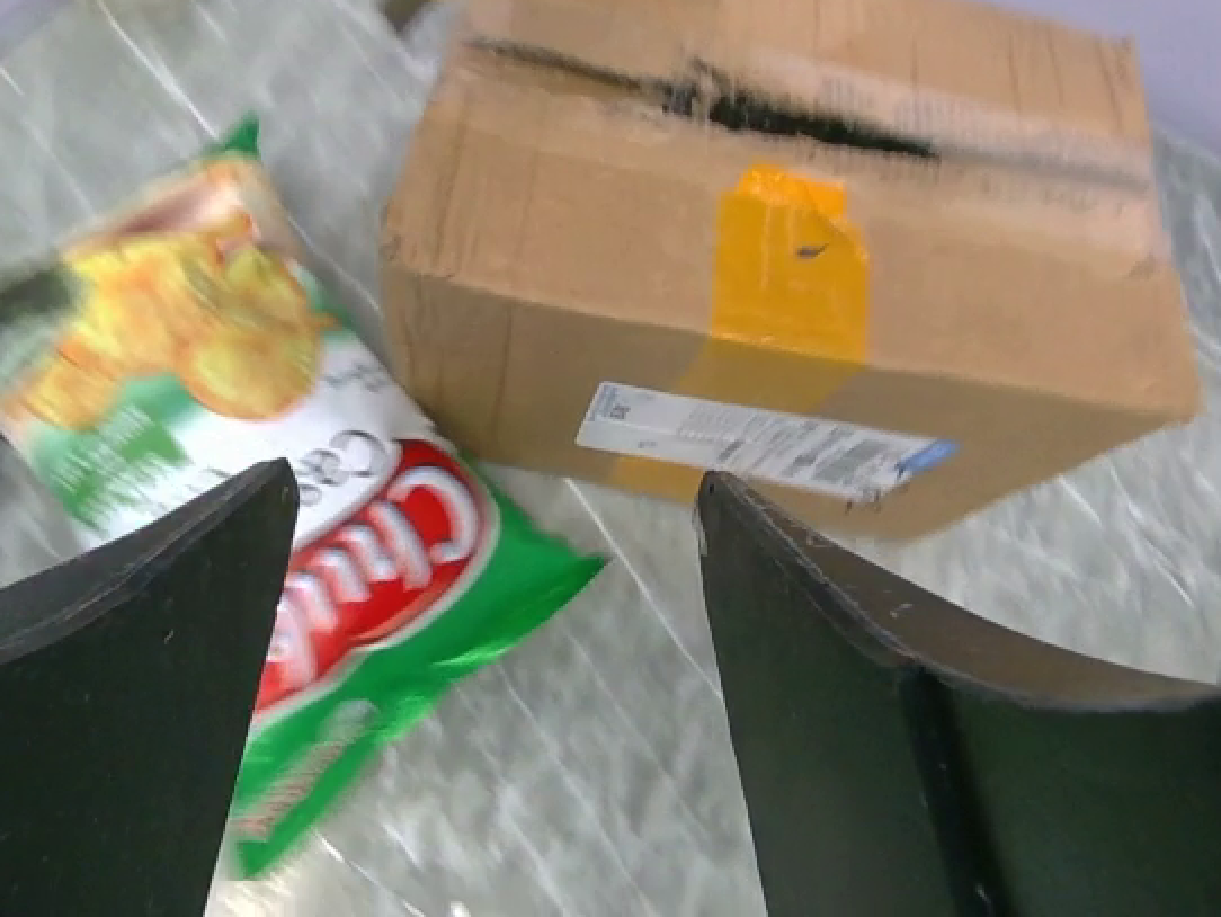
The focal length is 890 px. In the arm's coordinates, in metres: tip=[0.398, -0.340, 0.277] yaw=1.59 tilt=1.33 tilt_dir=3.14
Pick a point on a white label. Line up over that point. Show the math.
White label: pixel (843, 460)
Going straight down, the gripper lands at: (457, 666)
Error right in the picture ≈ 0.140 m
Error up in the picture ≈ 0.071 m
Picture right, in the arm's axes = (cos(yaw), sin(yaw)) = (cos(1.59), sin(1.59)) = (-0.019, 1.000)
Picture up, in the arm's axes = (-sin(yaw), cos(yaw)) = (-1.000, -0.019)
Move = error right · picture right + error up · picture up = 0.140 · (-0.019, 1.000) + 0.071 · (-1.000, -0.019) = (-0.074, 0.139) m
Goal = tip + move = (0.398, -0.340) + (-0.074, 0.139) = (0.324, -0.201) m
Distance to move = √((-0.074)² + 0.139²) = 0.157 m
Lined up before the move (within 0.02 m)? 0.157 ≥ 0.02, so no
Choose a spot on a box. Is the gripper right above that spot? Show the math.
Box: pixel (814, 235)
Going straight down, the gripper lands at: (457, 666)
Error right in the picture ≈ 0.099 m
Error up in the picture ≈ 0.110 m
Picture right, in the arm's axes = (cos(yaw), sin(yaw)) = (cos(1.59), sin(1.59)) = (-0.019, 1.000)
Picture up, in the arm's axes = (-sin(yaw), cos(yaw)) = (-1.000, -0.019)
Move = error right · picture right + error up · picture up = 0.099 · (-0.019, 1.000) + 0.110 · (-1.000, -0.019) = (-0.112, 0.097) m
Goal = tip + move = (0.398, -0.340) + (-0.112, 0.097) = (0.286, -0.243) m
Distance to move = √((-0.112)² + 0.097²) = 0.148 m
Lined up (within 0.02 m)? 0.148 ≥ 0.02, so no
